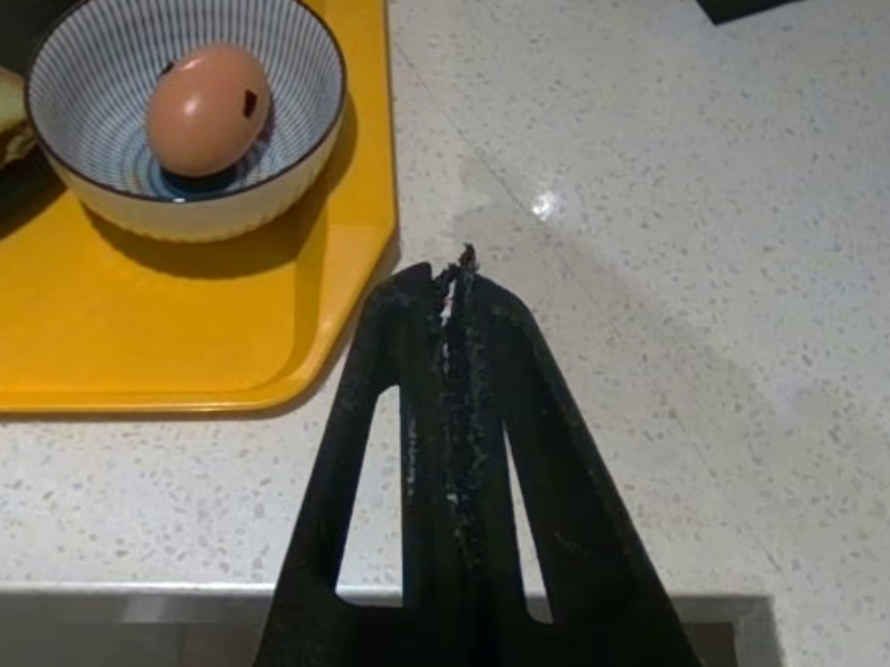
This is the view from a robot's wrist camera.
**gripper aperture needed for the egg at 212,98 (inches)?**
2.0

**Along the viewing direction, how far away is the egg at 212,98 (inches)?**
15.0

